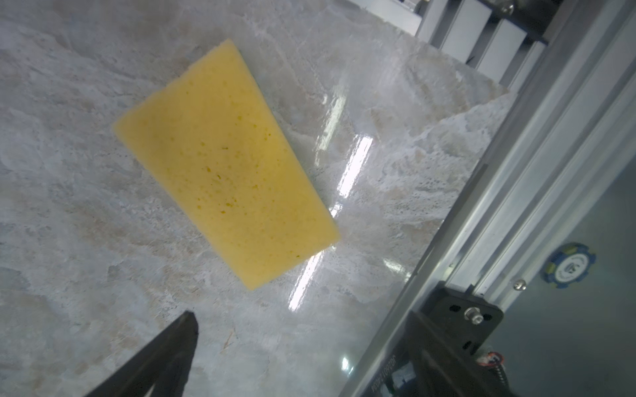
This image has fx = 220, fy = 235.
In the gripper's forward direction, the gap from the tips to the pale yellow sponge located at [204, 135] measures five centimetres.
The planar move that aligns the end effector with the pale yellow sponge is five centimetres left and six centimetres up.
